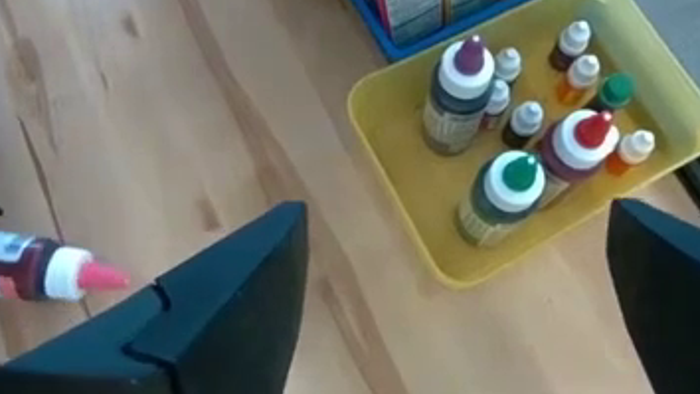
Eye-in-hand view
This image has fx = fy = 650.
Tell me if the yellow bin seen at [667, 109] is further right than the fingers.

Yes

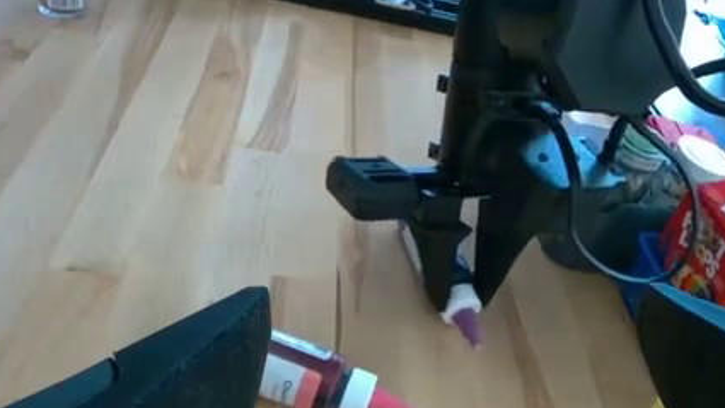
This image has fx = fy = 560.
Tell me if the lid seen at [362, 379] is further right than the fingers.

No

